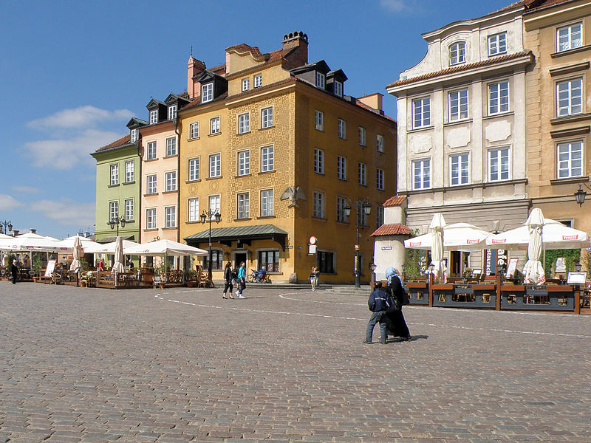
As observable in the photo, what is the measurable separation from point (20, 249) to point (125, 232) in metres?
13.6

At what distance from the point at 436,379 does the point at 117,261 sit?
2764 centimetres

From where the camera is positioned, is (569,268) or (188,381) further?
(569,268)

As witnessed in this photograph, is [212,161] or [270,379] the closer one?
[270,379]

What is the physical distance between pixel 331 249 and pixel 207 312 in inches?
985

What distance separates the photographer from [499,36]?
2928 centimetres

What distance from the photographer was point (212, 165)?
45031 mm

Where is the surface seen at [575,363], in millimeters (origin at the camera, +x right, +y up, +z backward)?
(4096, -2078, -8812)

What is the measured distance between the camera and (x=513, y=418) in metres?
5.71

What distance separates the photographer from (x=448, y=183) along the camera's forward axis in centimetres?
2991

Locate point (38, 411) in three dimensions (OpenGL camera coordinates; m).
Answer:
(-2.44, -1.80, -5.71)

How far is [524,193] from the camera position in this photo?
2733 centimetres

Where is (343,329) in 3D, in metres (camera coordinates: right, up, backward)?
(1.05, -2.38, -13.28)

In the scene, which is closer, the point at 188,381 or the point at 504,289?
the point at 188,381

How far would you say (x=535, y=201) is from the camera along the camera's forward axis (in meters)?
27.0

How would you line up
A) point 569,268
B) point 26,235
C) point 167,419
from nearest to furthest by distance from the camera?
1. point 167,419
2. point 569,268
3. point 26,235

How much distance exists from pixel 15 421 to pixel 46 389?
4.34ft

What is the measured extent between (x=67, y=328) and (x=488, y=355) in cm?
839

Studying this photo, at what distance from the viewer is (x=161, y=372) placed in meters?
7.79

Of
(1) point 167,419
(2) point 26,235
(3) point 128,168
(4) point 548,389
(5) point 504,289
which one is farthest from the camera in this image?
(3) point 128,168

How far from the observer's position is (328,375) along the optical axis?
25.5 feet

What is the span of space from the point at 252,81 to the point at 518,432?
130ft

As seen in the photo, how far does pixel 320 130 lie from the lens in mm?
41719
